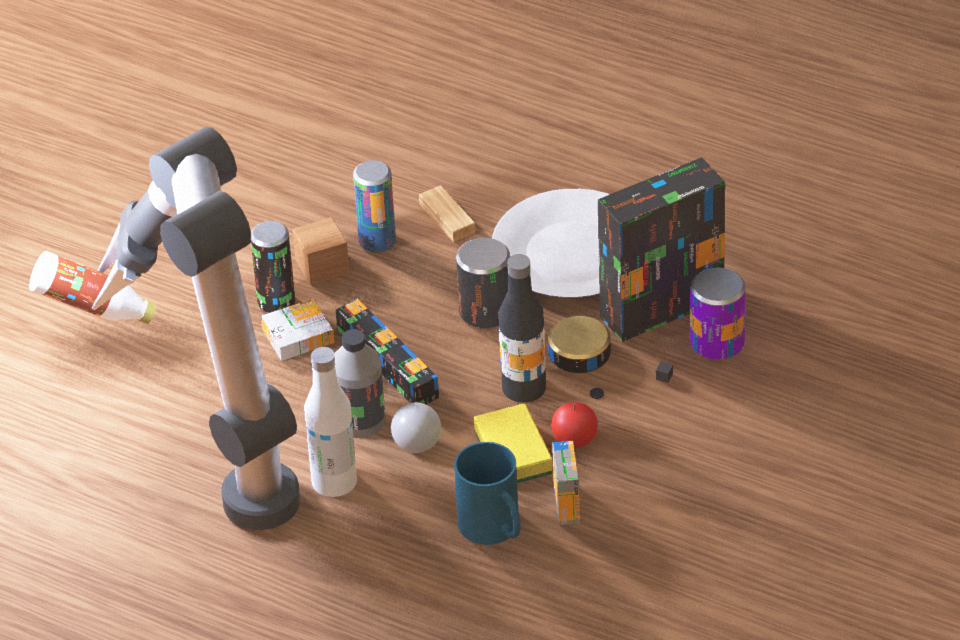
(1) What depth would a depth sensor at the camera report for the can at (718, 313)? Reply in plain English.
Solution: I'd say 5.03 meters.
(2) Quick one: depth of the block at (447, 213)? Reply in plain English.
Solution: About 5.30 meters from the camera.
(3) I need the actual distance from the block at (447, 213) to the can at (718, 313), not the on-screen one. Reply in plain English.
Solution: It comes to 0.48 meters.
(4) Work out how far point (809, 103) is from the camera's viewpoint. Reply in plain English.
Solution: Looks like 5.48 meters.
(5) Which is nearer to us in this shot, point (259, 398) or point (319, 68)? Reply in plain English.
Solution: Closer: point (259, 398)
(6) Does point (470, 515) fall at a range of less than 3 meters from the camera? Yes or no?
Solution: no
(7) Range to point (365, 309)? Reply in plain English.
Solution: Looks like 5.14 meters.
